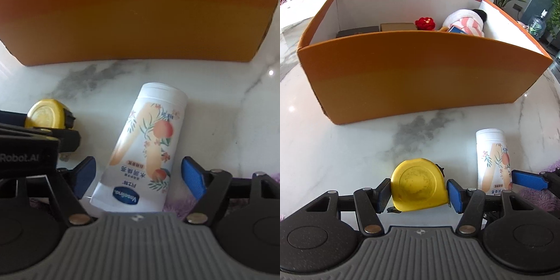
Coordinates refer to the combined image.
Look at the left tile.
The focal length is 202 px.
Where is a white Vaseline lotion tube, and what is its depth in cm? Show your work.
Pixel: (145, 149)
Endpoints: (117, 139), (172, 165)
Size in pixels = √((172 − 117)² + (165 − 139)²) = 61 px
Real size ≈ 4.5 cm
Distance from the camera = focal length × real size / size in pixels = 202 × 4.5 / 61 = 14.9 cm
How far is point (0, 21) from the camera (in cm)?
16.2
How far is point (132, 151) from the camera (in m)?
0.14
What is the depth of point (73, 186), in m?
0.09
